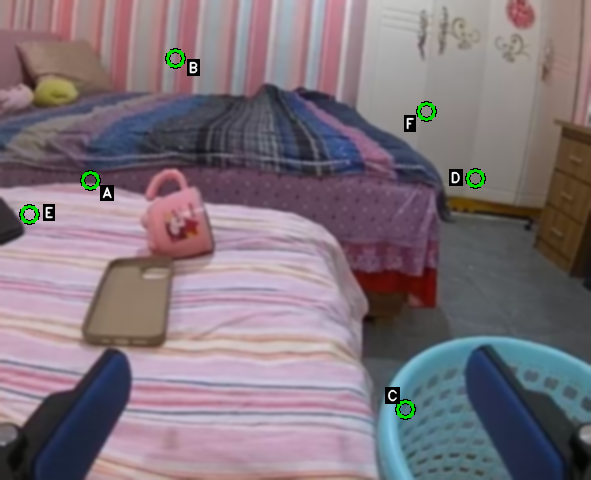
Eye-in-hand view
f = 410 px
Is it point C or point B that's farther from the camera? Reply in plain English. That would be point B.
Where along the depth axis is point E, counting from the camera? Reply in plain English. Depth: 0.51m.
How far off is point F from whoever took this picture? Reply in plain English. It's about 2.30m away.
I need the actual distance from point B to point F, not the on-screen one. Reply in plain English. Approximately 1.80m.
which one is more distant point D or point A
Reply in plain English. Point D sits farther back.
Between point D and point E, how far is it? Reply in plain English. roughly 2.53m
